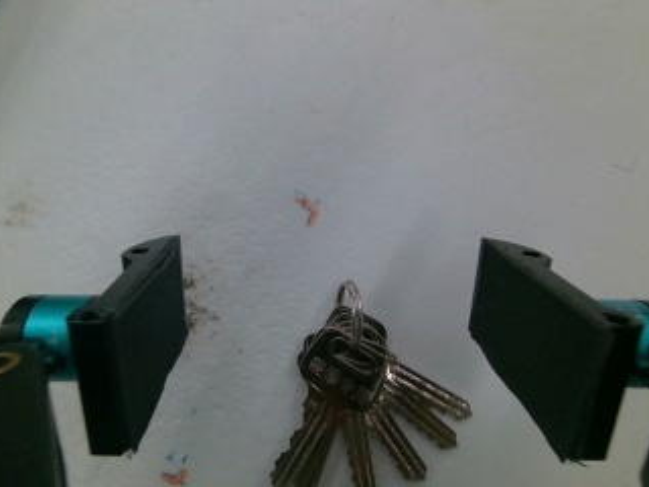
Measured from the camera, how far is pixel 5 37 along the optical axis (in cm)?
16.2

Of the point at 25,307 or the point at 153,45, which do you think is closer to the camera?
the point at 25,307

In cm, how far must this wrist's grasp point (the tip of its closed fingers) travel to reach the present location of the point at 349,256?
3.5

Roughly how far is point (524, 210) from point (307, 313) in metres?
0.079

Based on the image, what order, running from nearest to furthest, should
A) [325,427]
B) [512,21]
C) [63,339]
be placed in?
[63,339] < [325,427] < [512,21]

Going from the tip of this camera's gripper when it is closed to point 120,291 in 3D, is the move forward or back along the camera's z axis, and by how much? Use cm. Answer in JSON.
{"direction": "back", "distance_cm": 3.7}

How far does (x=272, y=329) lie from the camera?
145 mm

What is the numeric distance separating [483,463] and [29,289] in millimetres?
162

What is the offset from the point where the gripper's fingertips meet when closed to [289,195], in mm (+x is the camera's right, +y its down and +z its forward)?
(-12, -24, 38)

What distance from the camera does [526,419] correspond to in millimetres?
141

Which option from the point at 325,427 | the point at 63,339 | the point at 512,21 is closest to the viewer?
the point at 63,339

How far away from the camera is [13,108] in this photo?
157 millimetres

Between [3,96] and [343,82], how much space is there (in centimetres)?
13.0

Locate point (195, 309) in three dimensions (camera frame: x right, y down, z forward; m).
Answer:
(-0.044, 0.022, 0.146)

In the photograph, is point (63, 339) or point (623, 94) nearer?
point (63, 339)

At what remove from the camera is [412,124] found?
15.5cm

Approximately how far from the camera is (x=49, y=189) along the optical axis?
0.500ft

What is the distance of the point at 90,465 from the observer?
137 millimetres

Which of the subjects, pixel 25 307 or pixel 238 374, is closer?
pixel 25 307

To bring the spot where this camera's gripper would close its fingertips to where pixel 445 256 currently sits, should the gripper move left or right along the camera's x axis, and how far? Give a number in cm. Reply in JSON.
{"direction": "right", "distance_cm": 4.0}

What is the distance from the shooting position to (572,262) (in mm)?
148

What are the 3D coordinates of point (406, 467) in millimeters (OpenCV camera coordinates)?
(25, 69, 137)

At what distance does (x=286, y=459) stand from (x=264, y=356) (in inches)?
1.28

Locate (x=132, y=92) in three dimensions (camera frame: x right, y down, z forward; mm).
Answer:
(-71, -56, 158)

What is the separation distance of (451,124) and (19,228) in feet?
0.518

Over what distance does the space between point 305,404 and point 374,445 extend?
2.5cm

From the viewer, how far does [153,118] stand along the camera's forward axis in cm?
15.6
